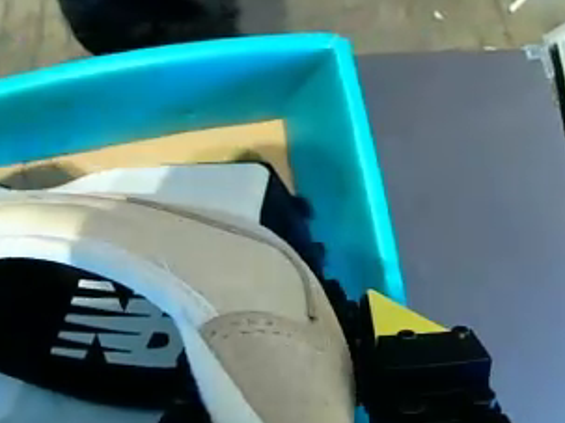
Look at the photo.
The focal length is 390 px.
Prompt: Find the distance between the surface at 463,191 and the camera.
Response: Approx. 331 millimetres

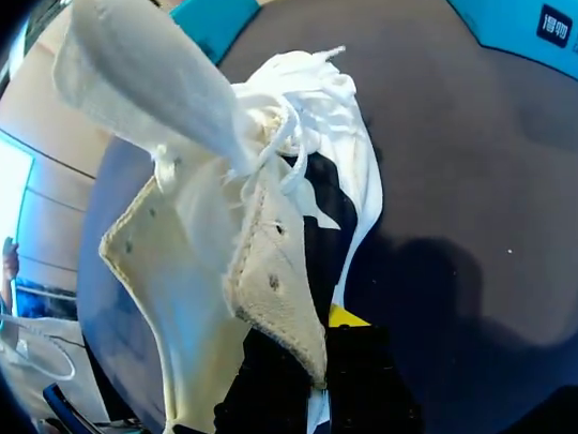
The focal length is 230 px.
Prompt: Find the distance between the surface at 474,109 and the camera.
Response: Approx. 129 millimetres

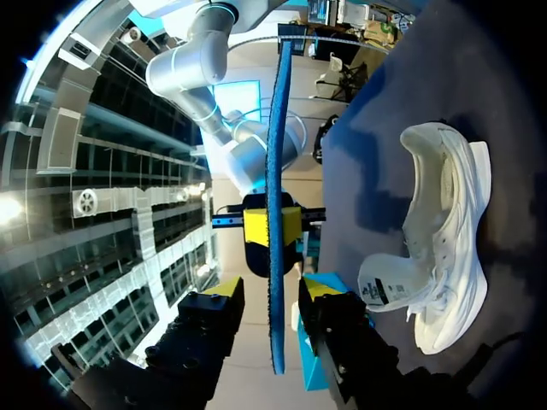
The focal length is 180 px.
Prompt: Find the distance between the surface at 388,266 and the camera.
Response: Approx. 150 millimetres

